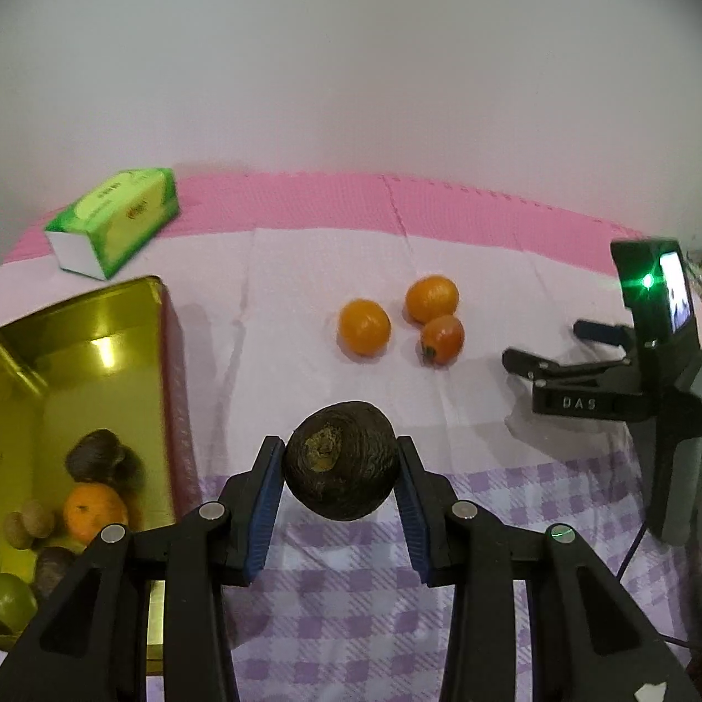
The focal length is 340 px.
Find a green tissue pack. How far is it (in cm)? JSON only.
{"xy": [96, 235], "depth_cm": 23.6}
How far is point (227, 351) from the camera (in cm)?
23.0
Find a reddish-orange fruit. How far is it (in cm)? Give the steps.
Position in the image: (444, 333)
Edges: (442, 316), (442, 364)
Size in pixels = 364 - 316 = 48 px
Actual size ~ 3.2 cm
Distance = focal length * actual size / size in pixels = 340 * 3.2 / 48 = 22.7 cm
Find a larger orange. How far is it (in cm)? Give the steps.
Position in the image: (363, 325)
Edges: (346, 305), (382, 348)
Size in pixels = sqrt((382 - 346)**2 + (348 - 305)**2) = 56 px
Actual size ~ 3.7 cm
Distance = focal length * actual size / size in pixels = 340 * 3.7 / 56 = 22.5 cm
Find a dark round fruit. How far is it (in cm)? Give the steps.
Position in the image: (342, 457)
Edges: (303, 503), (385, 416)
Size in pixels = sqrt((385 - 303)**2 + (503 - 416)**2) = 120 px
Actual size ~ 3.9 cm
Distance = focal length * actual size / size in pixels = 340 * 3.9 / 120 = 11.1 cm
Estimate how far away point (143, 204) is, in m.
0.282
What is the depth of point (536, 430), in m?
0.207
